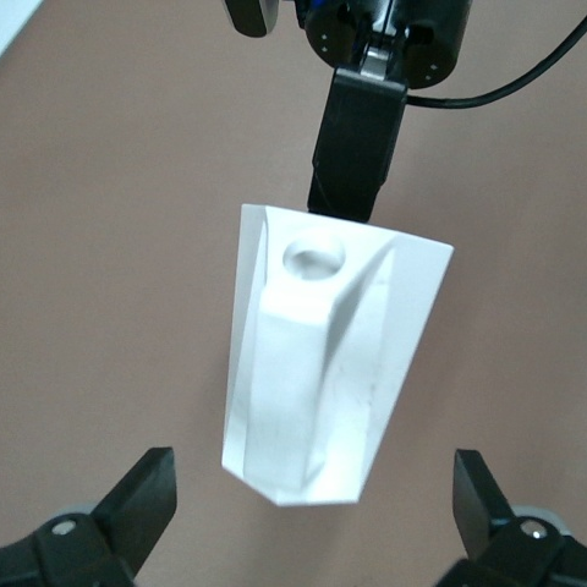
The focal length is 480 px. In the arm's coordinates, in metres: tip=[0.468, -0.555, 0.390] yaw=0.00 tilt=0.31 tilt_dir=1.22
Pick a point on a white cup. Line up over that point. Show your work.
White cup: at (329, 366)
Going straight down, the gripper lands at: (308, 454)
Gap right in the image ≈ 0.010 m
Gap up in the image ≈ 0.042 m
Image right, in the arm's axes = (cos(yaw), sin(yaw)) = (cos(0.00), sin(0.00)) = (1.000, 0.000)
Image up, in the arm's axes = (-sin(yaw), cos(yaw)) = (0.000, 1.000)
Move = gap right × image right + gap up × image up = 0.010 × (1.000, 0.000) + 0.042 × (0.000, 1.000) = (0.010, 0.042) m
Target = tip + move = (0.468, -0.555) + (0.010, 0.042) = (0.478, -0.513) m
Distance to move = √(0.010² + 0.042²) = 0.043 m
Already lined up (within 0.02 m)? 0.043 ≥ 0.02, so no
